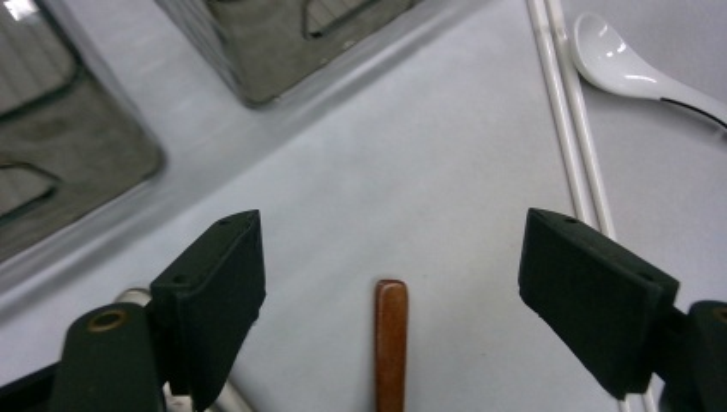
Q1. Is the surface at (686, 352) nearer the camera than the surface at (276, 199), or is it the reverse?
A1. The surface at (686, 352).

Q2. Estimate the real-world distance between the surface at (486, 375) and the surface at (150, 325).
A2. 0.161 m.

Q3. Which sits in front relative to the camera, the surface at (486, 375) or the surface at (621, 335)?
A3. The surface at (621, 335).

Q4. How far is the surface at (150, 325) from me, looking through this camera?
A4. 0.064 m.

